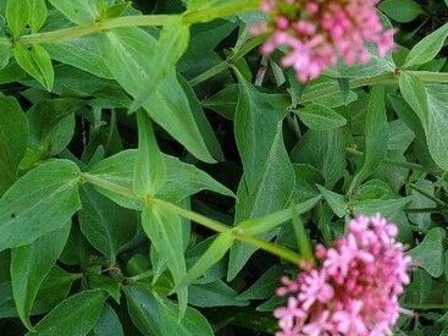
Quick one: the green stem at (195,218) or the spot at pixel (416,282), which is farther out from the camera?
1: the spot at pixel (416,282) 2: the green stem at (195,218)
1
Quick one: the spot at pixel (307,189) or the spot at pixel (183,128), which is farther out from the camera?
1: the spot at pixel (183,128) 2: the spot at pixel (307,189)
2
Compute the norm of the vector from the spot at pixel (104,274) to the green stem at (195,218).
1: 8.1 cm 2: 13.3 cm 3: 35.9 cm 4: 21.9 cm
4
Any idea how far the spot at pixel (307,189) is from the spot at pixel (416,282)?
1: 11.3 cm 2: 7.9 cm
1
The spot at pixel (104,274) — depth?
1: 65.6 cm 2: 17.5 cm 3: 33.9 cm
1
